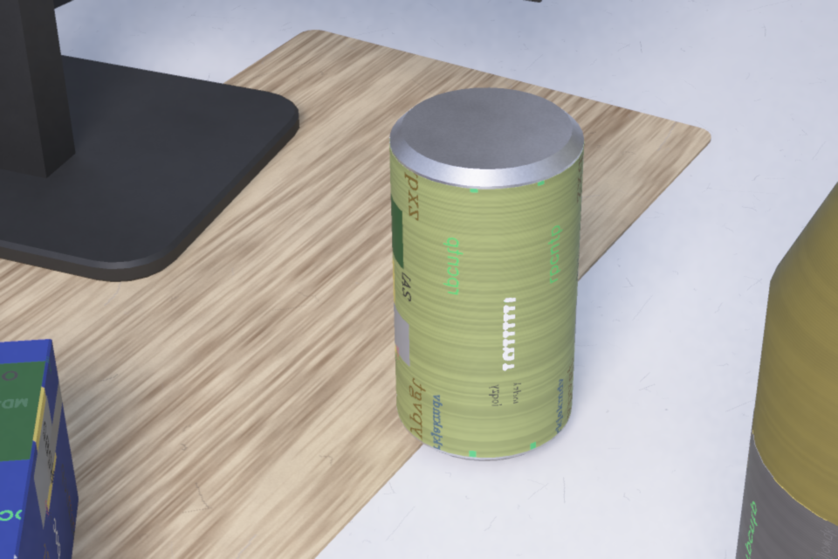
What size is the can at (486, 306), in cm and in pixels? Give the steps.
True size: about 13.3 cm
Edge pixels: (486, 87), (486, 460)
Size in pixels = 460 - 87 = 373 px
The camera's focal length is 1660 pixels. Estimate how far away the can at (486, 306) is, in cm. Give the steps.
Depth = focal length * true size / size in pixels = 1660 * 13.3 / 373 = 59.2 cm
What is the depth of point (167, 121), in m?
0.805
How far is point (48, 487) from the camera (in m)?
0.525
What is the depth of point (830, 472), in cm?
35.0
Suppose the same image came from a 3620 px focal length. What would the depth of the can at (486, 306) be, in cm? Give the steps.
Depth = focal length * true size / size in pixels = 3620 * 13.3 / 373 = 129.1 cm
